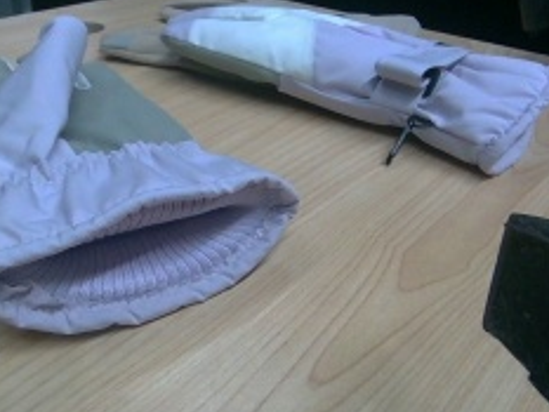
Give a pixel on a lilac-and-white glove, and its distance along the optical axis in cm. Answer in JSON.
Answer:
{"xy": [349, 64], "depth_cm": 30.5}

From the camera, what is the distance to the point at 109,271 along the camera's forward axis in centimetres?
16.8

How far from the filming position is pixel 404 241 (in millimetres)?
227

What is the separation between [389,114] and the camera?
300 mm

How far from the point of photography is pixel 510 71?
29.5 cm

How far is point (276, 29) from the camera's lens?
13.08 inches

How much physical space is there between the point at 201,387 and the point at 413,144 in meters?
0.21

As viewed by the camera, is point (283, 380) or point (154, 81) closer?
point (283, 380)

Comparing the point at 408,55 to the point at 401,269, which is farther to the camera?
the point at 408,55

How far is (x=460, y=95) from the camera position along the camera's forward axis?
0.28m

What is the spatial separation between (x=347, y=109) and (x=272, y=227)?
135 millimetres

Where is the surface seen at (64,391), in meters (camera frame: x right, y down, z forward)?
(-0.062, 0.055, 0.143)

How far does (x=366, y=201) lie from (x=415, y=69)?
82 millimetres

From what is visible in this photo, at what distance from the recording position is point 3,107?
211mm

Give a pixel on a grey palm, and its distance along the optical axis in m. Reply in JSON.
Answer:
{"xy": [123, 116], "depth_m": 0.260}

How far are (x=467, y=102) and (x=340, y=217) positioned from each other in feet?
0.32

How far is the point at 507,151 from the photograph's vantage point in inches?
11.06

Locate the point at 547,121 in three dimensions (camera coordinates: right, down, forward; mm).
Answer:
(171, -54, 356)

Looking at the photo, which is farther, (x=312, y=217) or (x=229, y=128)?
(x=229, y=128)
